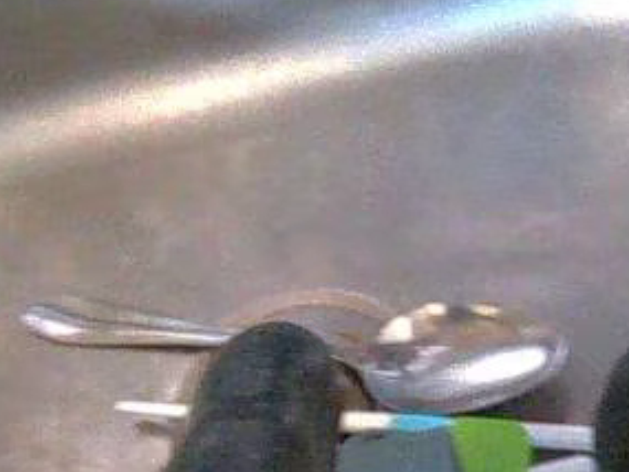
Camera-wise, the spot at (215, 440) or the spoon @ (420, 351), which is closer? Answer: The spot at (215, 440) is the nearer one.
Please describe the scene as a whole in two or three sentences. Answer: A shiny spoon lies on a greyish, metallic-looking surface crossed by a bright band of reflected light. Dark, rounded gripper fingers are visible near the lower part of the view, partly covering the spoon. A thin white strip with blue and green sections extends along the bottom.
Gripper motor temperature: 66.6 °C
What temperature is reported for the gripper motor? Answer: The reported gripper motor temperature is 66.6 °C.
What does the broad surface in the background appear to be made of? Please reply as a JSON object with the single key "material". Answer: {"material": "metal"}
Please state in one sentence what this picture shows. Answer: The picture shows a shiny spoon lying on a greyish metallic surface, with dark gripper fingers in the foreground.
